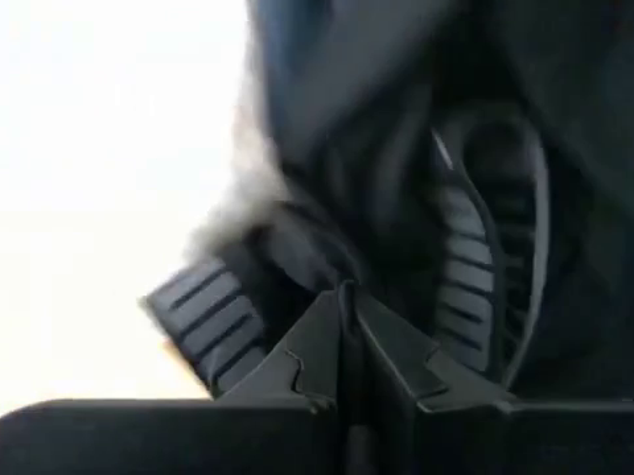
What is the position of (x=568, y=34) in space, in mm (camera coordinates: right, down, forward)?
(70, -56, 119)

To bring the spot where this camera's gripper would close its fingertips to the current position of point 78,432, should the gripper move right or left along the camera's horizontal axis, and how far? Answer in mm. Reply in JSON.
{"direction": "left", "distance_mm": 27}

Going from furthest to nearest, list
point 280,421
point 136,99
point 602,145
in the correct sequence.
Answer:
1. point 136,99
2. point 602,145
3. point 280,421

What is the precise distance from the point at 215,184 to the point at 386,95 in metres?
0.07

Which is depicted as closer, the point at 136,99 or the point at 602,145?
the point at 602,145

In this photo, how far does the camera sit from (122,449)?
3.5 cm

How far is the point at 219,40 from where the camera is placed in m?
0.16

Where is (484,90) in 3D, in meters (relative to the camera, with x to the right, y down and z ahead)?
(0.050, -0.045, 0.130)

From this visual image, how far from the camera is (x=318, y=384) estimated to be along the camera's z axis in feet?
0.20

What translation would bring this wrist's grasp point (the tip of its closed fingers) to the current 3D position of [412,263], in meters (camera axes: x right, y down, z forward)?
(0.025, -0.011, 0.037)

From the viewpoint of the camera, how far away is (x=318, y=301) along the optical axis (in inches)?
3.92

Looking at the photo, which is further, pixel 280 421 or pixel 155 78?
pixel 155 78

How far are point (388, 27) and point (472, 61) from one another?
1.05 inches

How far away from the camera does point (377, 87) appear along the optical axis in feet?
0.43

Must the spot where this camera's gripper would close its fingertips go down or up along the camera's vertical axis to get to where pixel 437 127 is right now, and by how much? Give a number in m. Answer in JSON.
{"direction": "up", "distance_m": 0.055}

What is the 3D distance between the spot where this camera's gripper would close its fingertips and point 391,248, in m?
0.04

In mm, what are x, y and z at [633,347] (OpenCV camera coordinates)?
(102, 36, 138)

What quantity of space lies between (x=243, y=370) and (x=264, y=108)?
0.301 feet

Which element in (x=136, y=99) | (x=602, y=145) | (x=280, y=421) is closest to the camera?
(x=280, y=421)

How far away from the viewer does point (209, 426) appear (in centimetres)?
3.5

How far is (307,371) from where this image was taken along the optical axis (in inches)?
2.60

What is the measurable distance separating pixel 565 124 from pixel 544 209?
25mm

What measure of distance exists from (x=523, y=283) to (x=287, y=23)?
0.375 ft

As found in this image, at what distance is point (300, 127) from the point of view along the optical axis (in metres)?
0.15

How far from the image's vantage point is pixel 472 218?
0.14 m

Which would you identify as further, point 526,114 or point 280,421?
point 526,114
